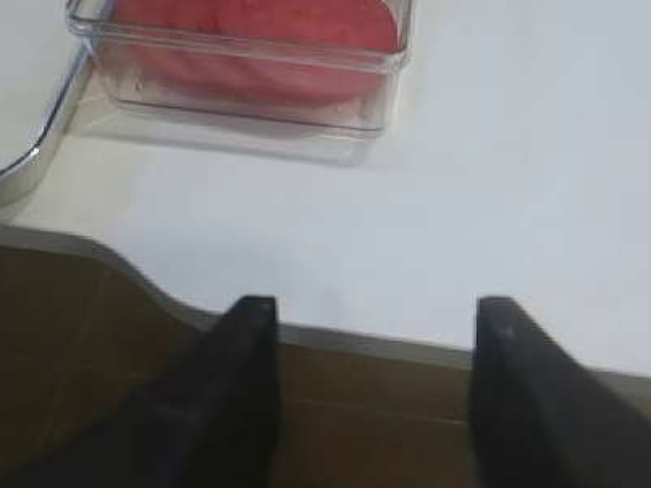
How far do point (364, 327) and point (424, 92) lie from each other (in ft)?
0.395

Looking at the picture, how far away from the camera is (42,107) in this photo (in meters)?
0.345

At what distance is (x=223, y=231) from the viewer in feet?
1.030

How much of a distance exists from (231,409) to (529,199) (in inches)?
9.91

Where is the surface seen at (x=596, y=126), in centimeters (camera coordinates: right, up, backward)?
(12.1, 5.2, -34.2)

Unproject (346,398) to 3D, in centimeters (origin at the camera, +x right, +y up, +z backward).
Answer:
(3.1, -22.3, -116.4)

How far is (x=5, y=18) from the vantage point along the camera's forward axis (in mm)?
374

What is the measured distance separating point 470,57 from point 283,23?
91mm

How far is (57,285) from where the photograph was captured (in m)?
1.253

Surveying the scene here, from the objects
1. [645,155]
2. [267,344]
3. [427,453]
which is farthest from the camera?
[427,453]

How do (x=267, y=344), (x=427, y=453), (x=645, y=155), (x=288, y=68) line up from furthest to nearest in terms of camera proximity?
(x=427, y=453), (x=645, y=155), (x=288, y=68), (x=267, y=344)

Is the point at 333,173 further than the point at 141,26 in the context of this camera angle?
Yes

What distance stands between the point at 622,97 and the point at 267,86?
0.533 feet

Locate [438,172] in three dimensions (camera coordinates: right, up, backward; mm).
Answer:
(48, 30, -329)

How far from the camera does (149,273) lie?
0.996 feet

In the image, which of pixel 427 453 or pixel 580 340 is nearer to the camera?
pixel 580 340

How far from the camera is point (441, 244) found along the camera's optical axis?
31.0 centimetres

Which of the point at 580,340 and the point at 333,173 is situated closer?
the point at 580,340

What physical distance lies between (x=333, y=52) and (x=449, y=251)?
8.9 cm

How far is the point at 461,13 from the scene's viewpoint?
14.98 inches

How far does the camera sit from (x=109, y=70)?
0.332 m

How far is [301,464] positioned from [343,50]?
904 millimetres

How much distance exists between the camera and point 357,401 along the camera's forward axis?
1.161 m
